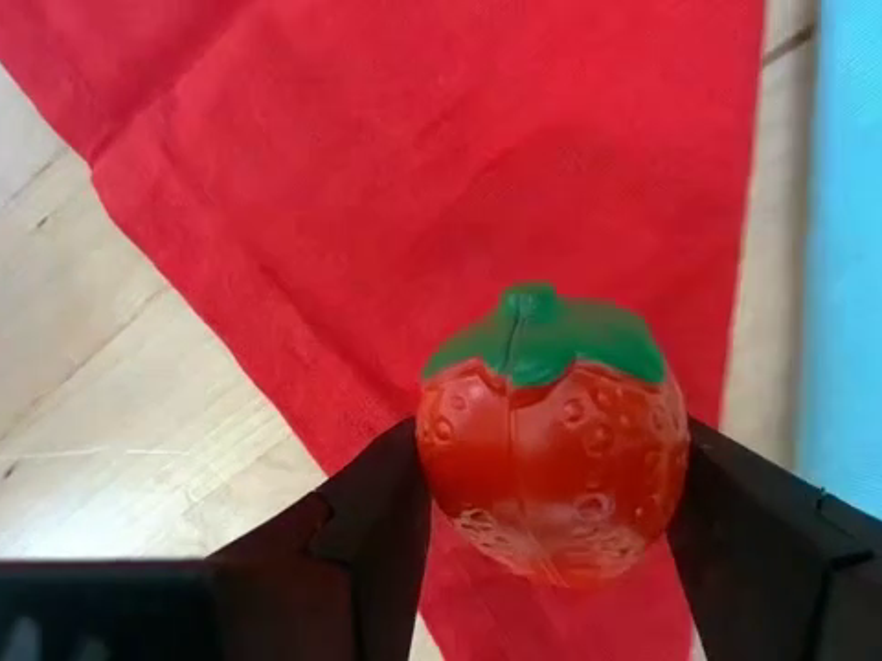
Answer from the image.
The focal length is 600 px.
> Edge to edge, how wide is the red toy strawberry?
I'd put it at 1.5 inches.
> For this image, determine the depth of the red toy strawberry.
Approximately 3.0 inches.
